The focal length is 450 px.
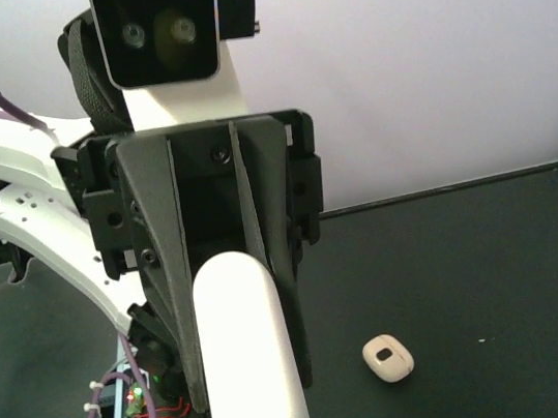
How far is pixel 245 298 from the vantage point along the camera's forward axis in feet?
0.40

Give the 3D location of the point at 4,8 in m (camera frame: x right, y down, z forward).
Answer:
(-0.348, -0.255, 0.541)

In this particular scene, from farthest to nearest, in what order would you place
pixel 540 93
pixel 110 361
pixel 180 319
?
1. pixel 540 93
2. pixel 110 361
3. pixel 180 319

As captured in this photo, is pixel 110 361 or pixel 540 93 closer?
pixel 110 361

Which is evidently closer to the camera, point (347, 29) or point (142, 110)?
point (142, 110)

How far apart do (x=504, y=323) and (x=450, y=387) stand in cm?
12.1

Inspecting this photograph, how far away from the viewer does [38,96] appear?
61.3 centimetres

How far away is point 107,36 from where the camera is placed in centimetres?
15.1

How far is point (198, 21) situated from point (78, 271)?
1.122 feet

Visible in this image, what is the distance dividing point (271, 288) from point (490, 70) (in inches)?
29.44

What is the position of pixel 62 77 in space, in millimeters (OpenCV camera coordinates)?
(-303, -185, 605)

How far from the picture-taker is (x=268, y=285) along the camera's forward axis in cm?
12.8

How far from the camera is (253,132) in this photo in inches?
6.93

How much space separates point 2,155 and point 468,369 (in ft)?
1.72

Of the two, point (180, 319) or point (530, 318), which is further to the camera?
point (530, 318)

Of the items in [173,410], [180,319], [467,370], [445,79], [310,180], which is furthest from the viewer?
[445,79]

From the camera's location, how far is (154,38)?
6.14 inches

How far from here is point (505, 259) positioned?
0.65 meters

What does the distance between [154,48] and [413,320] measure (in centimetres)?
50.9

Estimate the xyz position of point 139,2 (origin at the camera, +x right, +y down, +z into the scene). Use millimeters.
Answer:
(-47, -69, 146)

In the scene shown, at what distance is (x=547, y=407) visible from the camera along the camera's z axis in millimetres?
480

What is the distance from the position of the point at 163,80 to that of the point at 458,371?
0.48 metres

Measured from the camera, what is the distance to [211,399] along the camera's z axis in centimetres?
10.9
